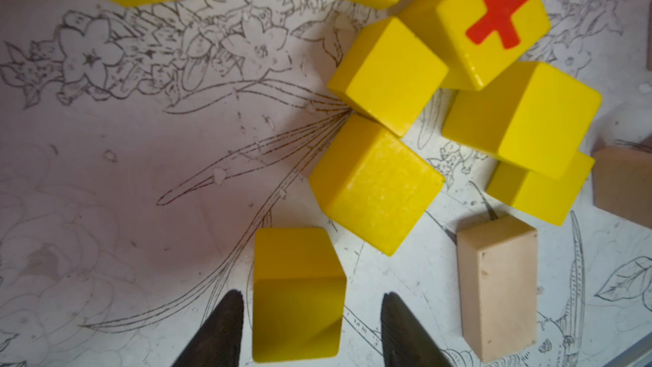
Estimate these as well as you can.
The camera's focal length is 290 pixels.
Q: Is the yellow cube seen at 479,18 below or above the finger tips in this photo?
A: Above.
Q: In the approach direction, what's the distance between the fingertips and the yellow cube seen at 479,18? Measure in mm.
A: 26 mm.
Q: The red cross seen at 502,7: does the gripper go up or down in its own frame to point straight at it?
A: Up.
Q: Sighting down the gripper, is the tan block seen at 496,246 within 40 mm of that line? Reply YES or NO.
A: NO.
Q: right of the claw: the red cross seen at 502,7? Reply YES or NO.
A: YES.
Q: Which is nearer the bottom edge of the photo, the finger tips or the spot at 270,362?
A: The spot at 270,362.
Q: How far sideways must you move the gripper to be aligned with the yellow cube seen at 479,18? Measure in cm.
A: Right 4.7 cm.
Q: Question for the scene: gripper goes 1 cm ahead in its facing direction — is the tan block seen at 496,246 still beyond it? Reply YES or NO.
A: YES.
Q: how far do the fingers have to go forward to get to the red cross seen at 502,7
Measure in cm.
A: 2.8 cm.
